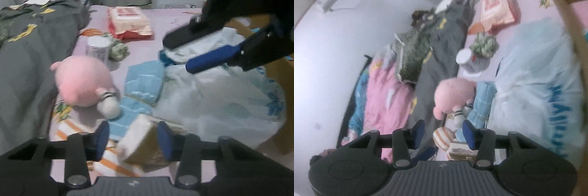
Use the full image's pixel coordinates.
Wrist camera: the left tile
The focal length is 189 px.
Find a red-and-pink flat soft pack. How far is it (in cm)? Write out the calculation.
Location: (130, 23)
Edge pixels: (108, 23), (150, 23)
Size in pixels = 150 − 108 = 42 px
Physical size ≈ 11.3 cm
Depth = focal length × physical size ÷ size in pixels = 189 × 11.3 ÷ 42 = 50.9 cm
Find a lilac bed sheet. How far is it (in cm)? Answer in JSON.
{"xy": [171, 20], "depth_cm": 62.7}
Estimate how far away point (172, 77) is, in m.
0.253
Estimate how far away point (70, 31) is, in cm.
46.9
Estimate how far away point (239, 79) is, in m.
0.202
